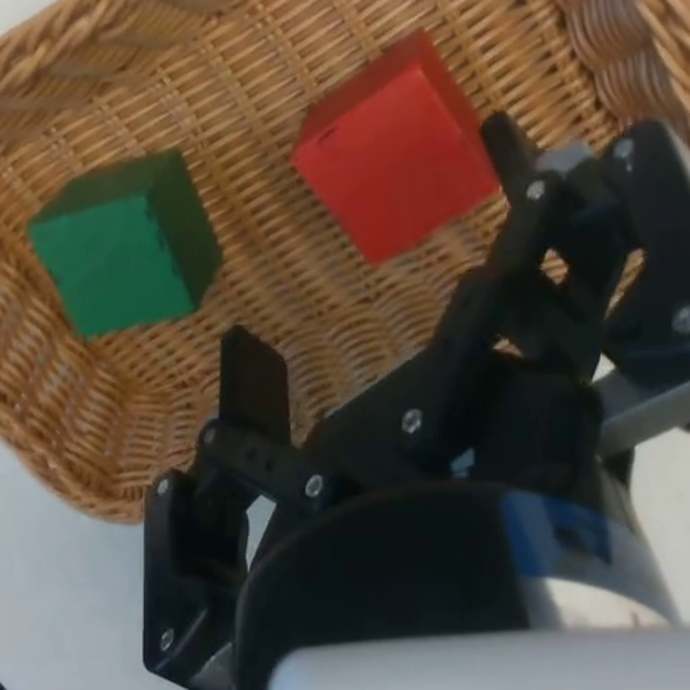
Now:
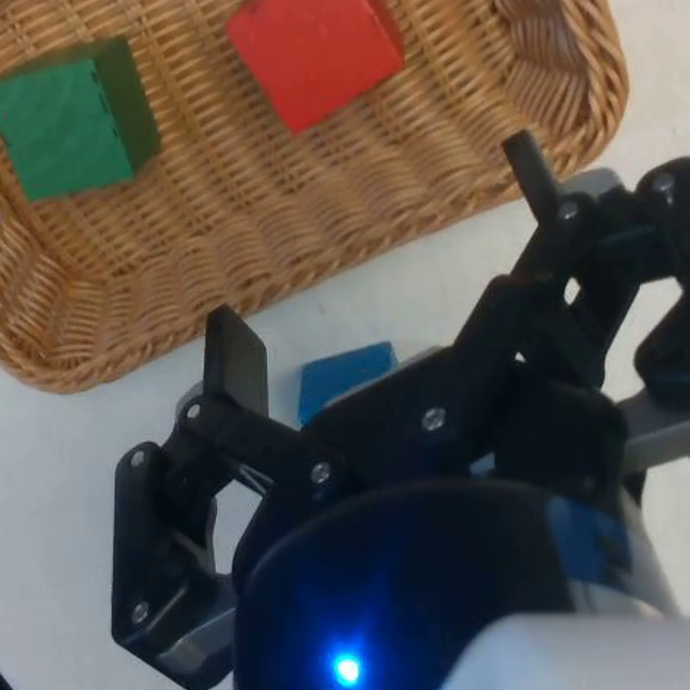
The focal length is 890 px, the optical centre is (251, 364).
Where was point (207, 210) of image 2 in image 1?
[275, 321]
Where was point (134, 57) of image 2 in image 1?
[189, 170]
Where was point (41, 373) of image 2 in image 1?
[103, 504]
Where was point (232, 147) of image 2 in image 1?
[300, 257]
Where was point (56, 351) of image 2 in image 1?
[118, 478]
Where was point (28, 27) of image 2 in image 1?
[74, 142]
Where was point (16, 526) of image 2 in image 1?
[83, 626]
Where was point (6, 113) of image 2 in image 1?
[54, 252]
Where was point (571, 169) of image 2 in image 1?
out of view
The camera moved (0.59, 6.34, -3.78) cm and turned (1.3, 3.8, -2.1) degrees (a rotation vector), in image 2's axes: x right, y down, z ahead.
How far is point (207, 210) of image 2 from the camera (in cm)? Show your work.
Same point in image 1: (275, 321)
Lens distortion: small
Without the rotation = (275, 321) rotated by (-1.3, -3.8, 2.1) degrees = (217, 341)
Disparity in y = 341 - 210 = 131 px
Pixels from centre = 341 - 364 = -23 px
Depth = (focal length * move down - pixels from centre * move ahead) / disparity = (890 * 6.34 - (-23) * (-3.78)) / 131 = (5642.6 - 86.94) / 131 = 5555.66 / 131 = 42.4 cm
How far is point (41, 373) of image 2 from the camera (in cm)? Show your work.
Same point in image 1: (103, 504)
Lens distortion: small
Without the rotation = (103, 504) rotated by (-1.3, -3.8, 2.1) degrees = (35, 520)
Disparity in y = 520 - 373 = 147 px
Pixels from centre = 520 - 364 = 156 px
Depth = (focal length * move down - pixels from centre * move ahead) / disparity = (890 * 6.34 - 156 * (-3.78)) / 147 = (5642.6 - (-589.68)) / 147 = 6232.28 / 147 = 42.4 cm
